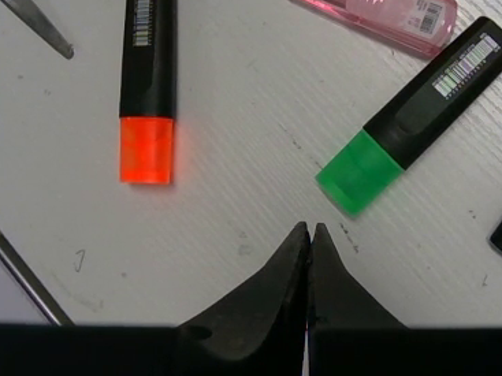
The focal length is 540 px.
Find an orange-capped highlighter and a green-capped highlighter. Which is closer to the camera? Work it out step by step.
Orange-capped highlighter: pixel (148, 89), depth ≈ 25.9 cm
Green-capped highlighter: pixel (419, 114), depth ≈ 23.4 cm
Depths: 23.4 < 25.9
Closer to the camera: green-capped highlighter
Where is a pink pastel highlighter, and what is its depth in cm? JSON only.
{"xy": [412, 17], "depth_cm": 23.4}
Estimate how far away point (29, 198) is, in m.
0.289
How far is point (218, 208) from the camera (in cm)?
26.8
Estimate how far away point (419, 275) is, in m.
0.250
